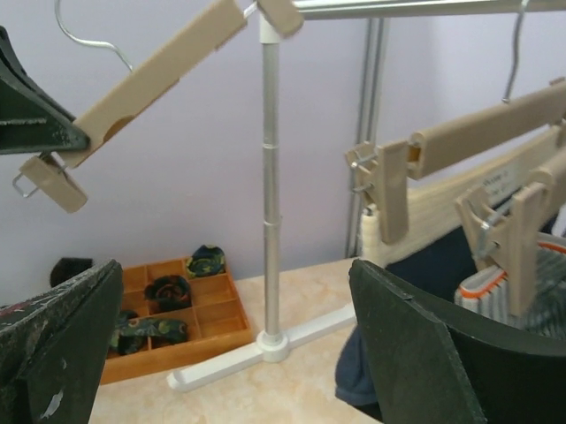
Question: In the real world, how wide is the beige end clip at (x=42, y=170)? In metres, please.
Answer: Roughly 0.024 metres.

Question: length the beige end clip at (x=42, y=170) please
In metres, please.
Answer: Best guess, 0.055 metres.

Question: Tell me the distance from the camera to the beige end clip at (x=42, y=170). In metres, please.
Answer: About 0.314 metres.

